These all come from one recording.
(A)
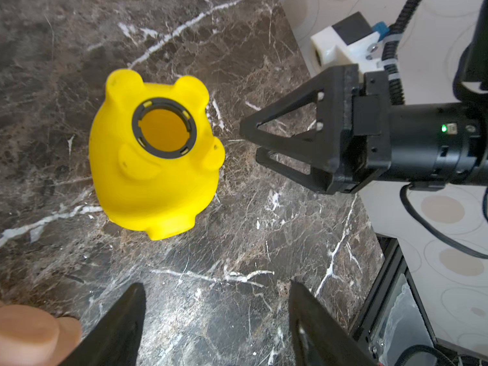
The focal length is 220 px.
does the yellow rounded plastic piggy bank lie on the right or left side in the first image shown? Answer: left
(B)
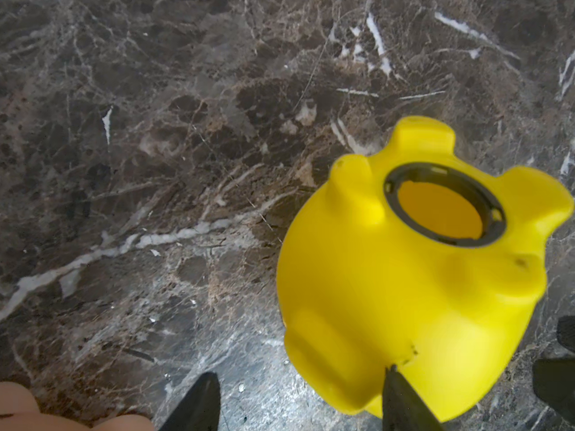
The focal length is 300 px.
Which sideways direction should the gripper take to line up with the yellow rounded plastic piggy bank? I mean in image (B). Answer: right
